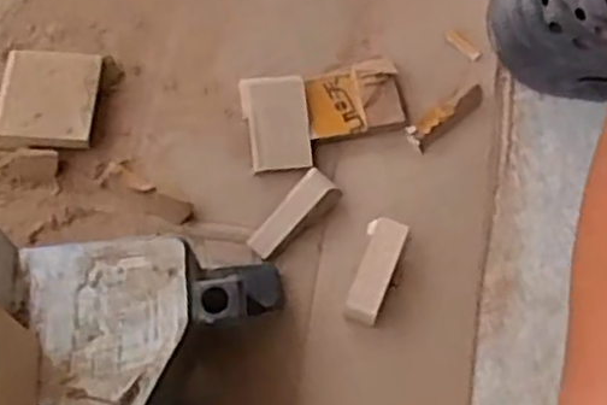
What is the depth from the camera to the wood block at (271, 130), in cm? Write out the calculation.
Edge pixels: (269, 77), (281, 171)
Physical span across the line of sight ~ 6.6 cm
Span in the image = sqrt((281 - 269)**2 + (171 - 77)**2) = 95 px
Focal length ~ 850 px
Distance = focal length * physical span / span in the image = 850 * 6.6 / 95 = 59.1 cm
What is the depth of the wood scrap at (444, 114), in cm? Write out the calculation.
Edge pixels: (411, 143), (481, 85)
Physical span across the line of sight ~ 6.5 cm
Span in the image = sqrt((481 - 411)**2 + (143 - 85)**2) = 91 px
Distance = focal length * physical span / span in the image = 850 * 6.5 / 91 = 60.7 cm
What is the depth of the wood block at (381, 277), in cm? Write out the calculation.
Edge pixels: (392, 219), (357, 322)
Physical span across the line of sight ~ 7.1 cm
Span in the image = sqrt((392 - 357)**2 + (322 - 219)**2) = 109 px
Distance = focal length * physical span / span in the image = 850 * 7.1 / 109 = 55.4 cm
